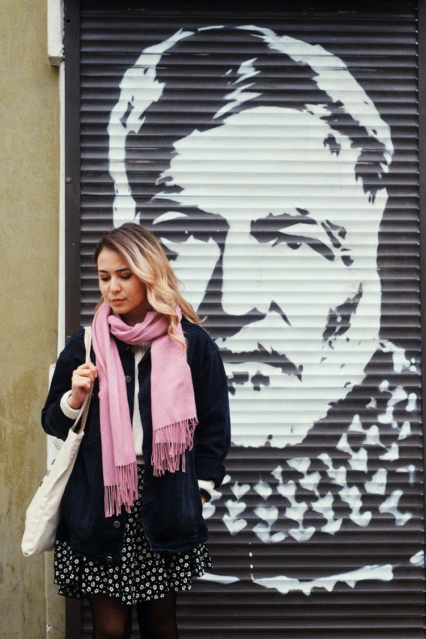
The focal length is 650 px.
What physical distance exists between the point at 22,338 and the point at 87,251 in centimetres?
61

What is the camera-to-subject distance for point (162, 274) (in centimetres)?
270

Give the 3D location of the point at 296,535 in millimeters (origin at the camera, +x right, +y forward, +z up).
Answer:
(473, 3674, -1217)

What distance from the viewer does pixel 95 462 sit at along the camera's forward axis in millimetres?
2600

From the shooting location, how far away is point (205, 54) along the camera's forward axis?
3742 millimetres

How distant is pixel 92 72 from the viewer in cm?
370

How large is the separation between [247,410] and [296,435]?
309mm

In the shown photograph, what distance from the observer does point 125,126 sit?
371cm

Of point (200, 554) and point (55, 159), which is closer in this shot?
point (200, 554)

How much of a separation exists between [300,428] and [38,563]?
164 cm

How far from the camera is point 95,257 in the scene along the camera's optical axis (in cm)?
278

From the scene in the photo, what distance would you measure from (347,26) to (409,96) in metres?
0.54

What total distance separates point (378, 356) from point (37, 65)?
8.36ft

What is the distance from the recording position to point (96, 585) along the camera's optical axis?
2.55m

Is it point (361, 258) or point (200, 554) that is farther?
point (361, 258)

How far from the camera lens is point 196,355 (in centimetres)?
279

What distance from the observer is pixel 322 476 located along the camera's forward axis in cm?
369

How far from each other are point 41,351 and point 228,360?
3.46 ft

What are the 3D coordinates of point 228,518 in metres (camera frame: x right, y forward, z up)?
(0.09, 3.67, -1.12)

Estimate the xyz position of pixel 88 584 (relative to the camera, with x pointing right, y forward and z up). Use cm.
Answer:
(-49, 257, -104)
